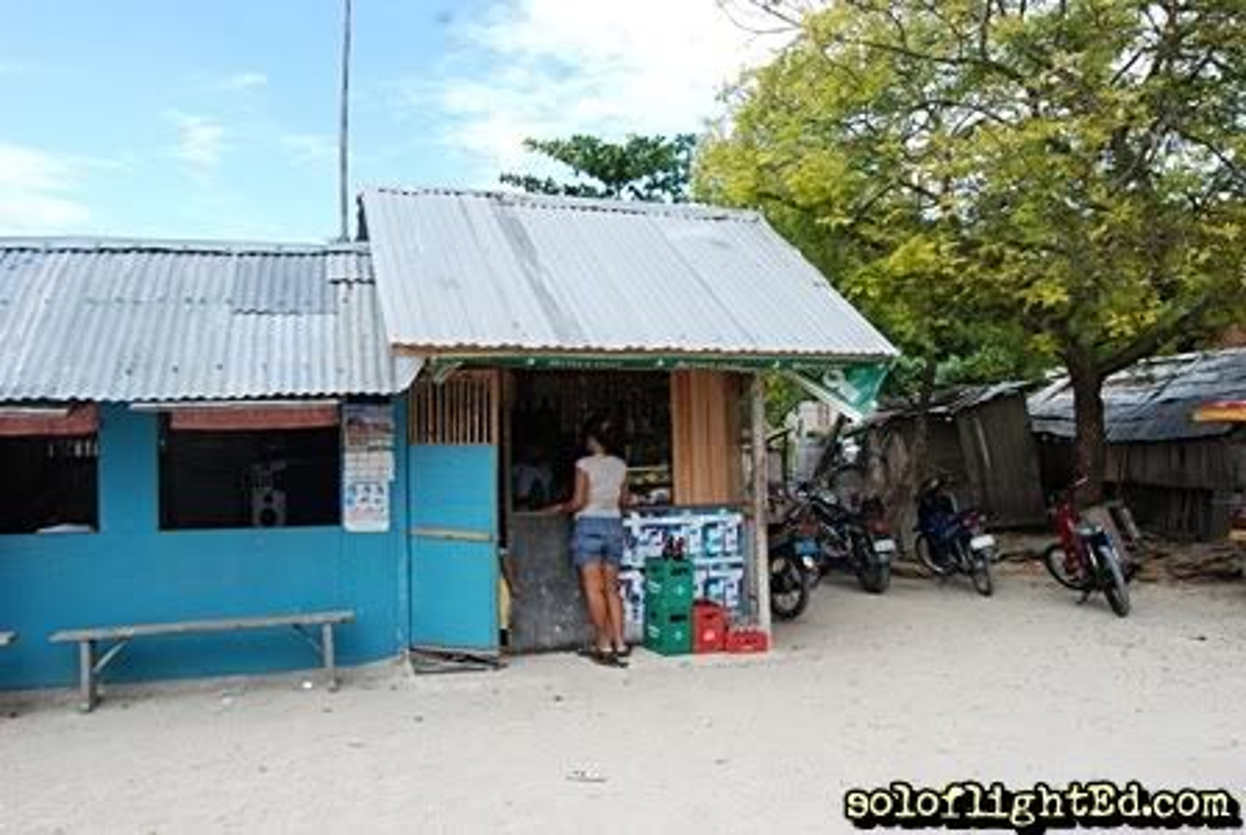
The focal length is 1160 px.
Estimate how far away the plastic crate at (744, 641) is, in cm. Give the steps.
Edges: (724, 639), (769, 639)
Physical span ≈ 34.5 cm
Span in pixels = 769 - 724 = 45 px
Depth = focal length * physical span / span in pixels = 1160 * 34.5 / 45 = 889.3 cm
